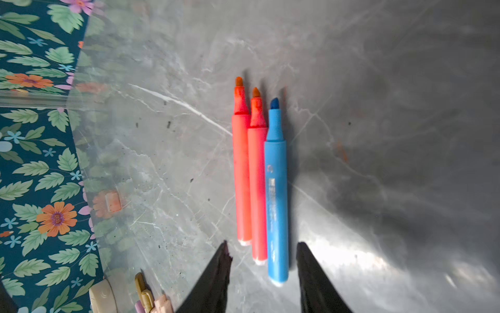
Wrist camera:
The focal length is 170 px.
To line up sideways with the blue pen at x=275, y=146, should the gripper move to the left or to the right?
1. left
2. right
Answer:
2
Relative to the red marker at x=257, y=131, where is the blue pen at x=275, y=146 along the camera's left/right, up/down and forward/back axes?
Answer:
Right: 1.1 cm, then down: 1.0 cm, then back: 0.8 cm
